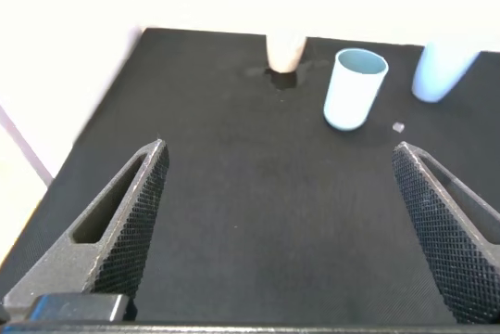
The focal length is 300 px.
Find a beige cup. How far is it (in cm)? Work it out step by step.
Pixel: (286, 51)
Opposite edges: (286, 31), (286, 72)
Apparent size = 72 - 31 = 41 px
True size ≈ 7.4 cm
Depth = focal length · true size / apparent size = 300 · 7.4 / 41 = 54.1 cm
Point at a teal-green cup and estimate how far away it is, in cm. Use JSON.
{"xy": [355, 85], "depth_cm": 39.3}
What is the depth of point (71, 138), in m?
0.422
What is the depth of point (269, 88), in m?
0.532
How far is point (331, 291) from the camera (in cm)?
29.6
